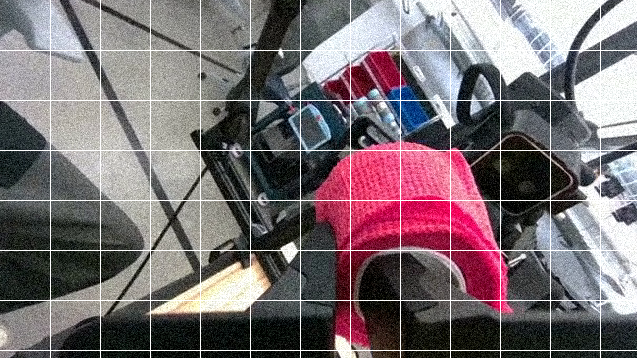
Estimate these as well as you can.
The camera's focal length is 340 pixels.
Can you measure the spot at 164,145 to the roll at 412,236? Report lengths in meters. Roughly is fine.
2.2 m
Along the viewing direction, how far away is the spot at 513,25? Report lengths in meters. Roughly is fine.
3.7 m
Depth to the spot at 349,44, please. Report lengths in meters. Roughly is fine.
4.5 m
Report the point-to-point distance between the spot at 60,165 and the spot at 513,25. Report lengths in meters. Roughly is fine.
4.4 m
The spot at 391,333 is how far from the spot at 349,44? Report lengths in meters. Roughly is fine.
4.8 m
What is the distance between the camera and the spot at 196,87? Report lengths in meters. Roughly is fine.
2.8 m
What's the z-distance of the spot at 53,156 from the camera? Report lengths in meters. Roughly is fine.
0.6 m
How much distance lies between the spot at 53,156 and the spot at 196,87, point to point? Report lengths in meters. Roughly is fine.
2.4 m
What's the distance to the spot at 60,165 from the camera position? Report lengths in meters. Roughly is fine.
0.6 m
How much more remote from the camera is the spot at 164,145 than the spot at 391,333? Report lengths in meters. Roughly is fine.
2.0 m
